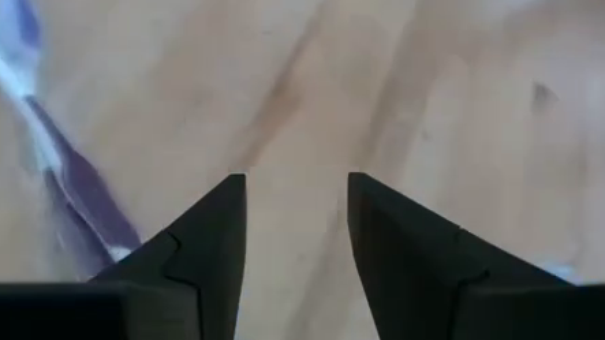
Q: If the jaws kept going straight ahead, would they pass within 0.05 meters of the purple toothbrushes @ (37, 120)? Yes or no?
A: no
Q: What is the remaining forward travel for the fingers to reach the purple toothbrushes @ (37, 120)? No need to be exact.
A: 0.04 meters
